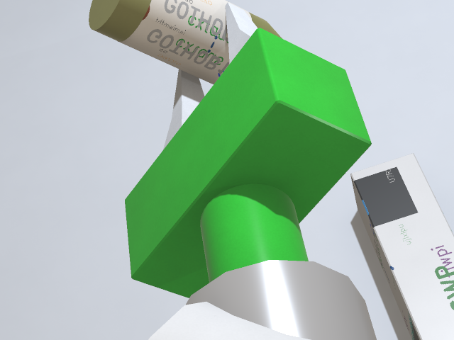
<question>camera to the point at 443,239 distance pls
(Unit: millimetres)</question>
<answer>About 646 millimeters</answer>
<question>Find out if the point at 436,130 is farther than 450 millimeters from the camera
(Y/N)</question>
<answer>Y</answer>
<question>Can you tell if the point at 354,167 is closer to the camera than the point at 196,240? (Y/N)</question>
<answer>N</answer>
